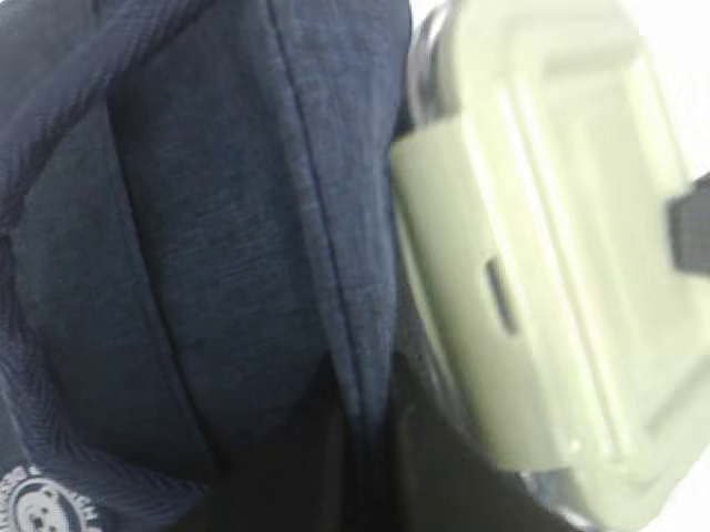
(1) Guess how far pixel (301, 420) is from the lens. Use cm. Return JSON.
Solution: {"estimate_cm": 8.9}
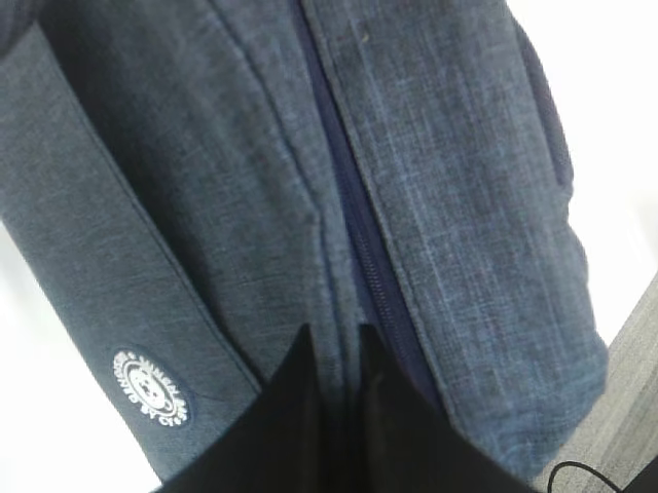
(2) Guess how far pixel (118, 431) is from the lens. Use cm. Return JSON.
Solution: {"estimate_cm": 24.5}
